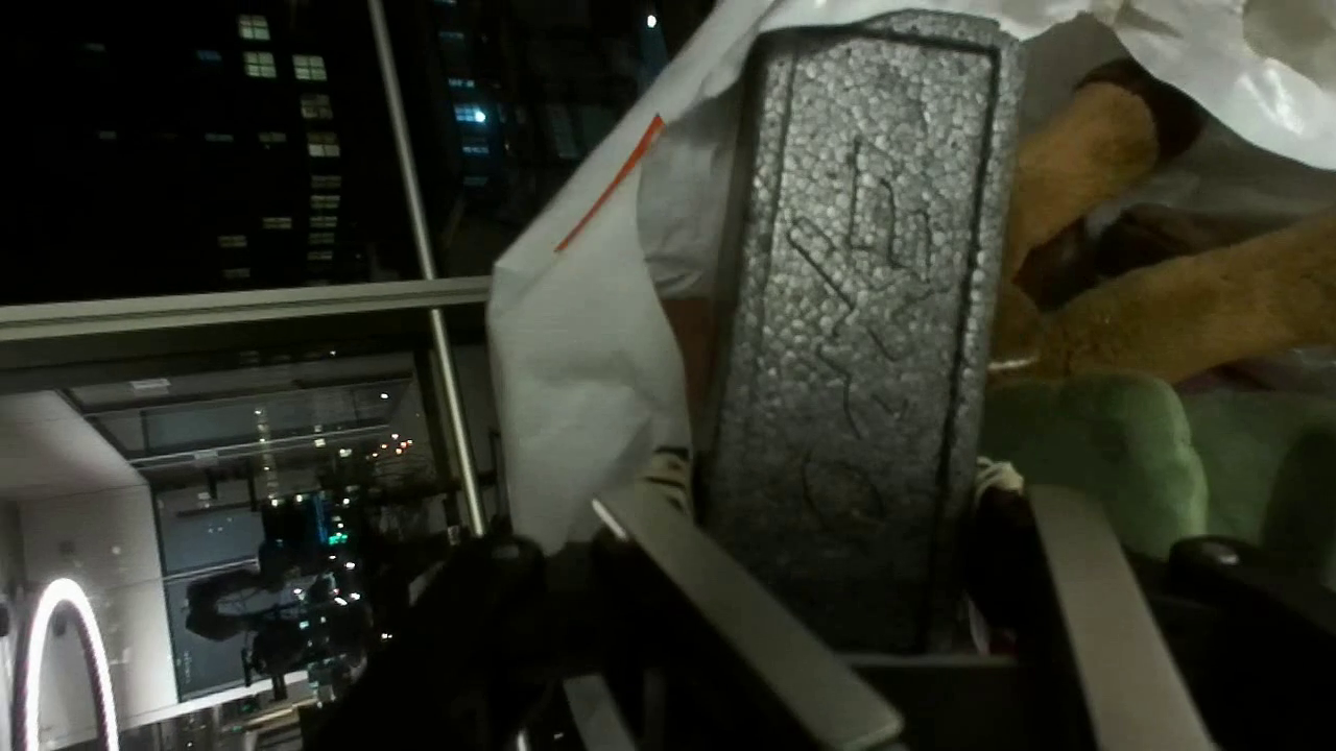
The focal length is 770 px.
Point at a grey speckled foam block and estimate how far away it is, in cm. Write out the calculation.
Pixel: (879, 128)
Edges: (735, 311), (987, 343)
Apparent size = sqrt((987 - 735)**2 + (343 - 311)**2) = 254 px
Actual size ~ 4.3 cm
Distance = focal length * actual size / apparent size = 770 * 4.3 / 254 = 13.0 cm
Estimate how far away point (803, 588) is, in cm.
13.2
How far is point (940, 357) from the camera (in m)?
0.130
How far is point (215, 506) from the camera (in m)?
4.193
